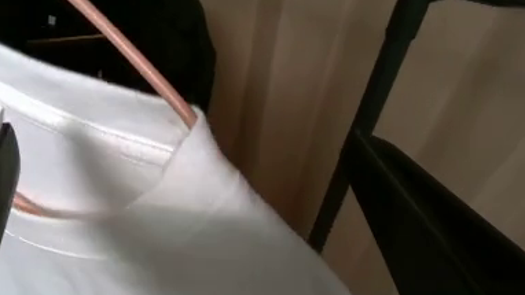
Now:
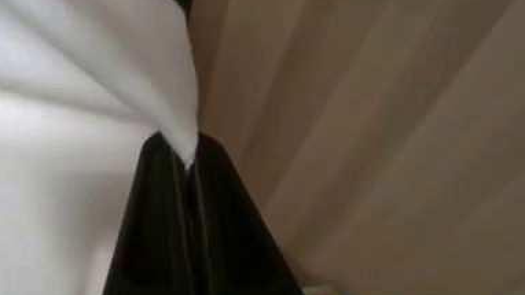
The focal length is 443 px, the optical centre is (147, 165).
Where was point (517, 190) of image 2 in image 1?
out of view
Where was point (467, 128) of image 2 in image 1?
out of view
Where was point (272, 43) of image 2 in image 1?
[418, 132]
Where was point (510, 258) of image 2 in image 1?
out of view
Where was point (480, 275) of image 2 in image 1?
out of view
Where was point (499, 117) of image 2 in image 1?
out of view
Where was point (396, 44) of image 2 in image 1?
out of view
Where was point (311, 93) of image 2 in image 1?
[458, 184]
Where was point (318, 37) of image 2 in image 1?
[469, 131]
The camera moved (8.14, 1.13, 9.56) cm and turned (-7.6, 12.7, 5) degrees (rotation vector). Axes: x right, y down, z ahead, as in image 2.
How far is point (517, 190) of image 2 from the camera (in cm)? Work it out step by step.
In image 1: out of view, so can't triangulate
Estimated depth ≈ 83.8 cm
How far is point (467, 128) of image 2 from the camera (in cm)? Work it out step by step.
In image 1: out of view, so can't triangulate
Estimated depth ≈ 77.1 cm
